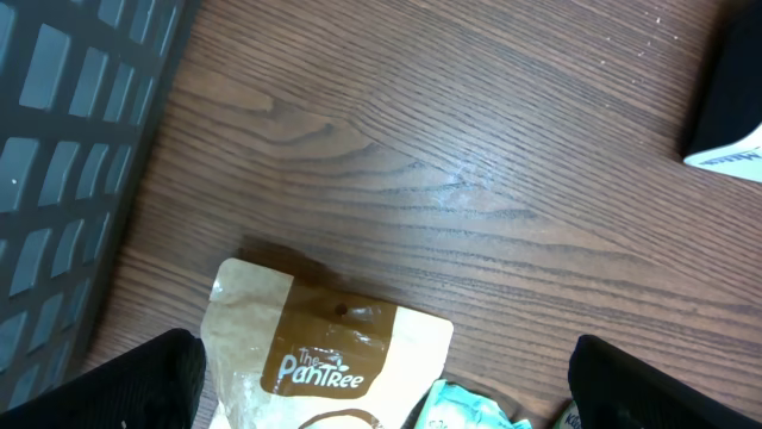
Question: Which direction, up or down in its own view, must the hand go to point right at the brown snack pouch?
Answer: down

Question: Horizontal alignment with the brown snack pouch requires moving which way, left or right?
Answer: left

Question: What distance along the pointing axis separates the jaws from the brown snack pouch?
Answer: approx. 9.7 centimeters

